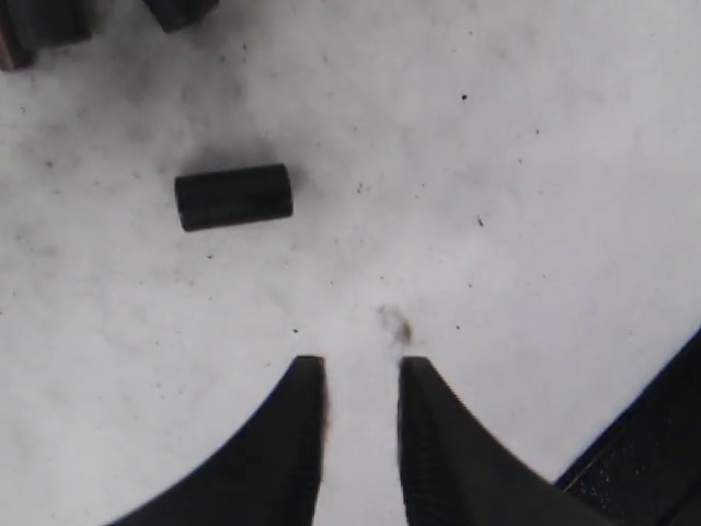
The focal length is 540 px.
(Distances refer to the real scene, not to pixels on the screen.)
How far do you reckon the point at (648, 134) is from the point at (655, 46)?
3.1 cm

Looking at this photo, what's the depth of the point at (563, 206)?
20.6 cm

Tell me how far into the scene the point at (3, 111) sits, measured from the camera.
15.5 cm

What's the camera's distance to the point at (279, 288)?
19.1 cm

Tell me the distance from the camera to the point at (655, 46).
19.3 cm

